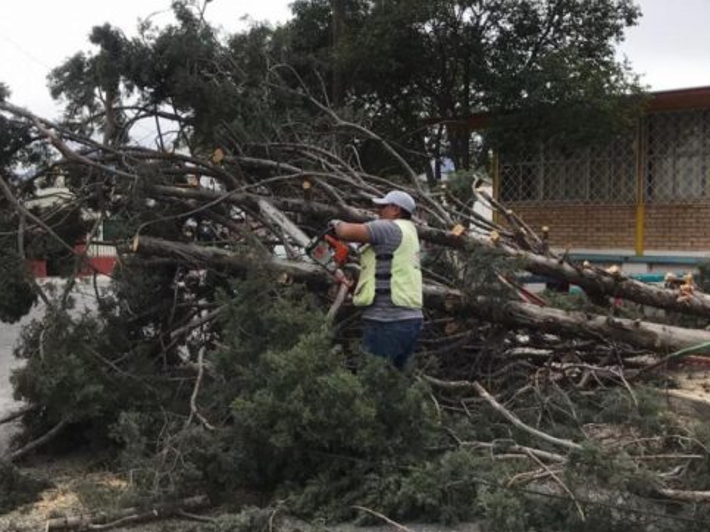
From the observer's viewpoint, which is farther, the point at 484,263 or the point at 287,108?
the point at 287,108

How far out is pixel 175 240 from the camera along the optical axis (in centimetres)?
722

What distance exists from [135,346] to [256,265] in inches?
49.3

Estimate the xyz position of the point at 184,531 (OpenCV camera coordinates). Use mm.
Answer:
(-955, 1486, 4793)

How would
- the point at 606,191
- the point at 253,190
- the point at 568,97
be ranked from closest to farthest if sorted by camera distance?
the point at 253,190
the point at 568,97
the point at 606,191

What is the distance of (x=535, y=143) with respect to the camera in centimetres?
1296

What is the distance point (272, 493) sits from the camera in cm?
514

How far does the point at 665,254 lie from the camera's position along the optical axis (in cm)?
1346

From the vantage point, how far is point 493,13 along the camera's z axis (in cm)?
1253

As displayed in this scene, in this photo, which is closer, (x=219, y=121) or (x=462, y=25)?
(x=219, y=121)

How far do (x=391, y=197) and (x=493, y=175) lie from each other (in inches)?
388

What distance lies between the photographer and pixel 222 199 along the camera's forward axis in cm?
706

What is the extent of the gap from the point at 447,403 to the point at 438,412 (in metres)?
0.77

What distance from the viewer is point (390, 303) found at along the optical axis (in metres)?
5.72

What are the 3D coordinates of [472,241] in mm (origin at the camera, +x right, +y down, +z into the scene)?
(916, -189, 6799)

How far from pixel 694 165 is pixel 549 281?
6.77 meters

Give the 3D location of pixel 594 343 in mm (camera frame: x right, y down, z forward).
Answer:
(1877, 606, 6842)

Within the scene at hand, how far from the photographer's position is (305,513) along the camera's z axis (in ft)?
15.7

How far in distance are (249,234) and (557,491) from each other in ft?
10.0

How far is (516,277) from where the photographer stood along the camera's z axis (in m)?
6.72

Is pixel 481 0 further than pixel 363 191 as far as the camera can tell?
Yes

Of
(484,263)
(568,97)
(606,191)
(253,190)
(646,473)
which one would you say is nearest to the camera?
(646,473)

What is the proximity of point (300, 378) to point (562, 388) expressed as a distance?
8.11ft
